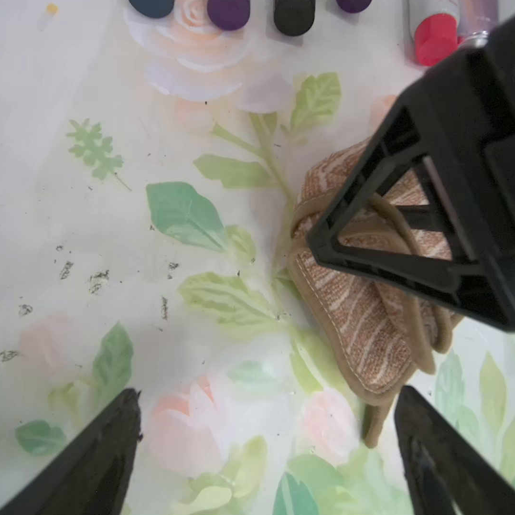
Could you estimate how far the red cap is from the fingertips of the gripper?
(A) 24.5 centimetres (B) 15.4 centimetres
(A)
whats the distance gripper tips -> the purple marker near 353,3
(A) 40.6 centimetres (B) 14.1 centimetres (C) 23.9 centimetres (D) 8.3 centimetres
(C)
